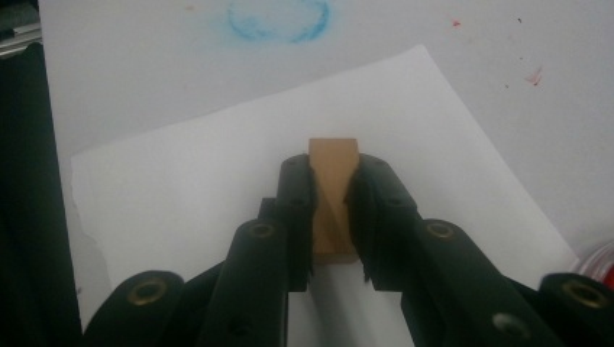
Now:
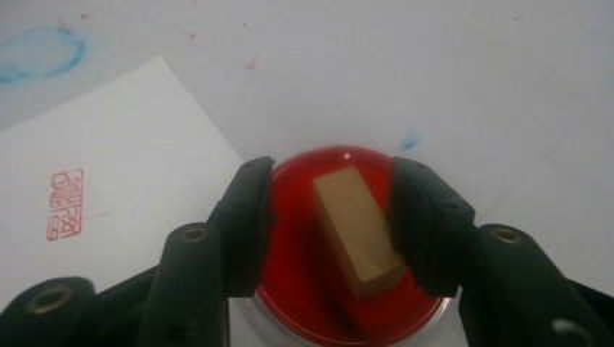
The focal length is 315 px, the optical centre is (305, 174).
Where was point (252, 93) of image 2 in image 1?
[541, 119]
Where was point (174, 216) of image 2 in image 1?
hidden
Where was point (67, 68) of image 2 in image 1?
[311, 35]
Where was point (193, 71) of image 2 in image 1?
[462, 71]
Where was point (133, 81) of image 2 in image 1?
[391, 69]
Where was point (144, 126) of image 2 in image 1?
[410, 132]
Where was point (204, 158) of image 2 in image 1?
[490, 195]
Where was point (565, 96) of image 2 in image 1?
out of view
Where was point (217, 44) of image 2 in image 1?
[488, 40]
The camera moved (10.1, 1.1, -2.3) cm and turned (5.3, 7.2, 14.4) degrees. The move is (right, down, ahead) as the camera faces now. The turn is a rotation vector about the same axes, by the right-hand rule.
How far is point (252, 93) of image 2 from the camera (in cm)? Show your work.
Match in image 1: (541, 119)
Lens distortion: small
With the camera's turn undone = (541, 119) rotated by (-5.3, -7.2, -14.4) degrees = (466, 105)
Disparity in x = 466 - 252 = 214 px
Pixels from centre = 466 - 305 = 161 px
Depth = (focal length × move right - pixels from centre × move ahead) / disparity = (315 × 10.1 - 161 × (-2.3)) / 214 = (3181.5 - (-370.3)) / 214 = 3551.8 / 214 = 16.6 cm
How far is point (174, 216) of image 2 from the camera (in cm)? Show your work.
Match in image 1: hidden, so can't triangulate
Estimated depth ≈ 13.2 cm
